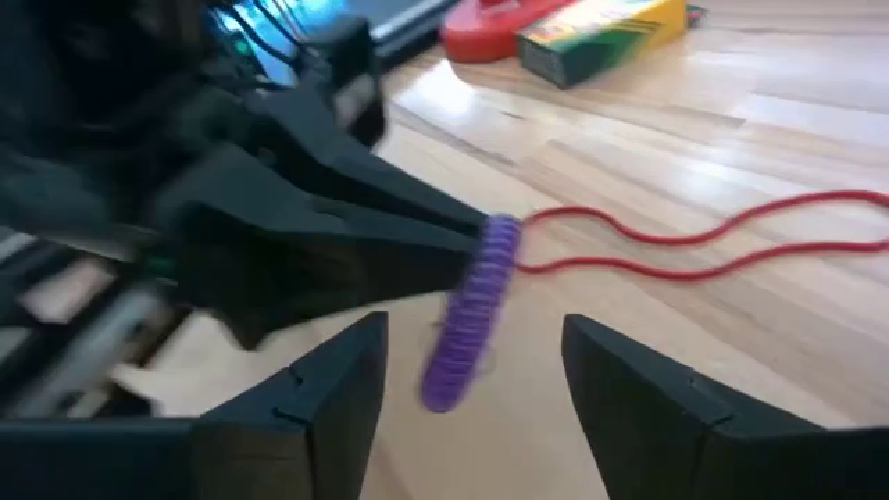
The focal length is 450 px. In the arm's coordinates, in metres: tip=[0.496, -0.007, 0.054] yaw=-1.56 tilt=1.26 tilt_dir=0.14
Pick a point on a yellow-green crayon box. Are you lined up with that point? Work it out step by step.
Yellow-green crayon box: pixel (600, 32)
Where the gripper would land if it went straight down: (484, 329)
Error right in the picture ≈ 0.090 m
Error up in the picture ≈ 0.248 m
Picture right, in the arm's axes = (cos(yaw), sin(yaw)) = (cos(-1.56), sin(-1.56)) = (0.011, -1.000)
Picture up, in the arm's axes = (-sin(yaw), cos(yaw)) = (1.000, 0.011)
Move = error right × picture right + error up × picture up = 0.090 × (0.011, -1.000) + 0.248 × (1.000, 0.011) = (0.249, -0.087) m
Goal = tip + move = (0.496, -0.007) + (0.249, -0.087) = (0.745, -0.094) m
Length of the move = √(0.249² + (-0.087)²) = 0.264 m
Lined up (within 0.02 m)? 0.264 ≥ 0.02, so no
